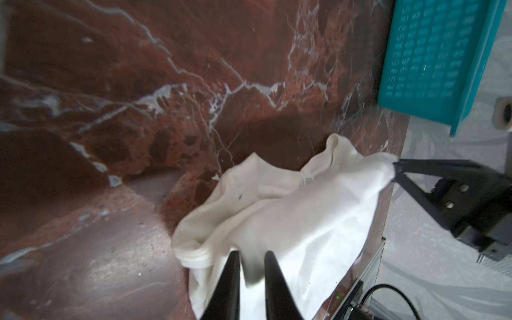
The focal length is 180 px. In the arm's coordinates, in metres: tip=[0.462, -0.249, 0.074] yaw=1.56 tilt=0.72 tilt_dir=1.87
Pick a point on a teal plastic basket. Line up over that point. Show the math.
Teal plastic basket: pixel (443, 32)
Where the gripper would land: (221, 231)
Offset right in the picture ≈ 0.287 m
Offset up in the picture ≈ 0.157 m
Picture right, in the arm's axes = (cos(yaw), sin(yaw)) = (cos(1.56), sin(1.56)) = (0.011, 1.000)
Picture up, in the arm's axes = (-sin(yaw), cos(yaw)) = (-1.000, 0.011)
Move = offset right * picture right + offset up * picture up = 0.287 * (0.011, 1.000) + 0.157 * (-1.000, 0.011) = (-0.154, 0.289) m
Goal = tip + move = (0.462, -0.249) + (-0.154, 0.289) = (0.308, 0.040) m
Distance to move = sqrt((-0.154)^2 + 0.289^2) = 0.327 m
Lined up before moving (within 0.02 m)? 0.327 >= 0.02, so no
